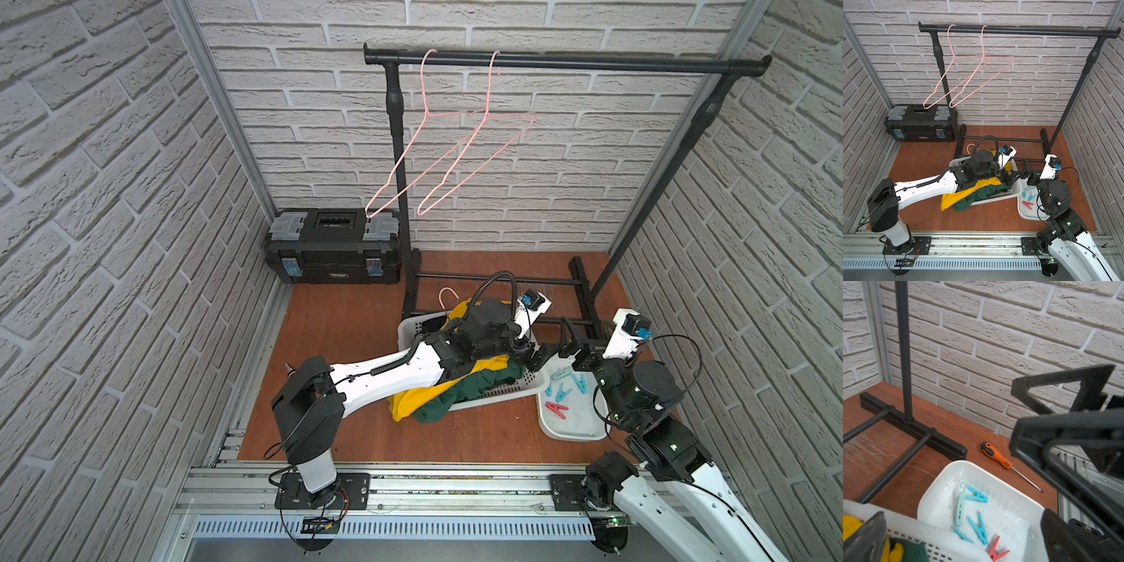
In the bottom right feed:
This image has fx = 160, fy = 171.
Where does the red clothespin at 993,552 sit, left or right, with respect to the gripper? Relative to the gripper, the red clothespin at 993,552 is on the right.
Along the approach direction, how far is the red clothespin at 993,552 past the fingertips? The remaining forward travel before the fingers are even with the red clothespin at 993,552 is 0.102 meters.
